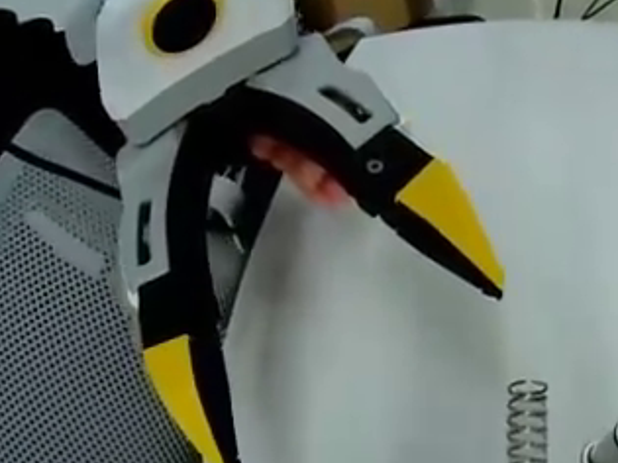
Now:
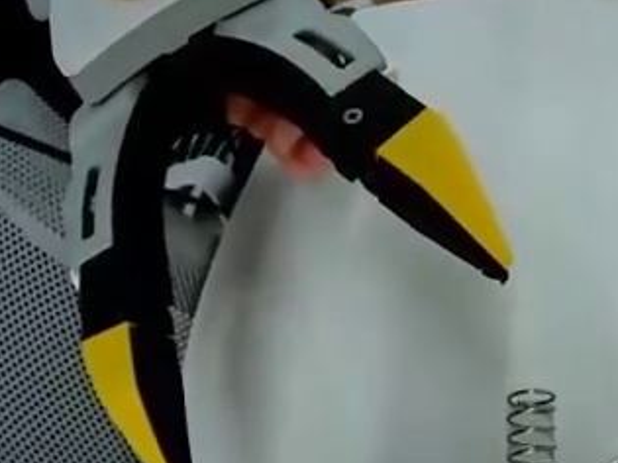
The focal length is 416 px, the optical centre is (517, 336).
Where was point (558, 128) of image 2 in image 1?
[547, 158]
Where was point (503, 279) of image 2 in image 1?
[498, 296]
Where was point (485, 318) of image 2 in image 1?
[483, 328]
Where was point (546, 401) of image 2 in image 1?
[540, 390]
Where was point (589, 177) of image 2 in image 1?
[575, 203]
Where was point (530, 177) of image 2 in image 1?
[523, 205]
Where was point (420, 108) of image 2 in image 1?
[430, 159]
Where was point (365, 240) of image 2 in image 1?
[380, 261]
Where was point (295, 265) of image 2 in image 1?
[318, 284]
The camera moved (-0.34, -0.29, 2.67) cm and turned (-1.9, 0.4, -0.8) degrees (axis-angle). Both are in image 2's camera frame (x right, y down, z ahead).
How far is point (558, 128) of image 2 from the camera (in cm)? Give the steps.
Same point in image 1: (547, 158)
Lens distortion: too large to triangulate
Depth ≈ 19.1 cm
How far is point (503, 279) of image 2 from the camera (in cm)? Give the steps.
Same point in image 1: (498, 296)
Lens distortion: small
Without the rotation = (498, 296) rotated by (1.9, -0.4, 0.8) degrees = (496, 282)
Disparity in x = 496 - 503 = -7 px, too small to triangulate
Depth ≈ 10.6 cm
